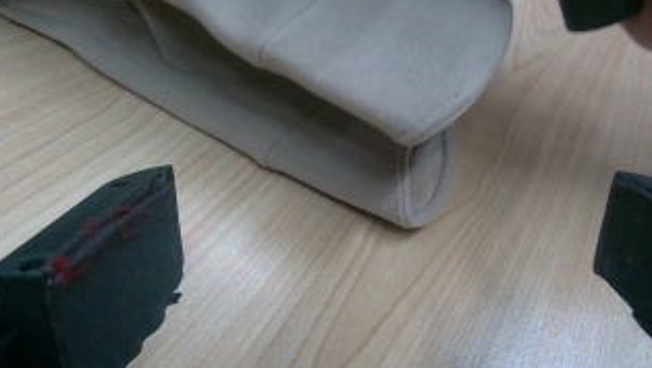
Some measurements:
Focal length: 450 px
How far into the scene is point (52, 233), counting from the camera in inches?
The camera is 2.7 inches from point (52, 233).
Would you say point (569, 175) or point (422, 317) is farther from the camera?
Point (569, 175) lies farther out.
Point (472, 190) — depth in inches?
6.6 inches from the camera.
